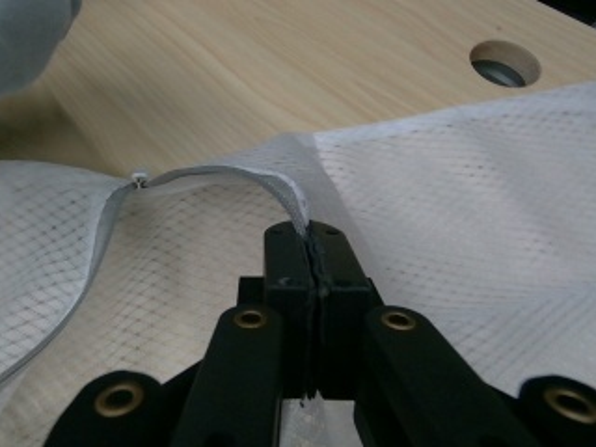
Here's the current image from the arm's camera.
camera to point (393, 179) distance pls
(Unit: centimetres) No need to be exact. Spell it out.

twenty-five centimetres

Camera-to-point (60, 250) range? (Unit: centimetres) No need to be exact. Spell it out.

nineteen centimetres

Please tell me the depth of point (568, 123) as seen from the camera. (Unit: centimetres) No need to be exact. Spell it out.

twenty-eight centimetres

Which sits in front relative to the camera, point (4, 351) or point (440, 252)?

point (4, 351)

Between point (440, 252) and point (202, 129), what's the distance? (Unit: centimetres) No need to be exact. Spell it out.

sixteen centimetres

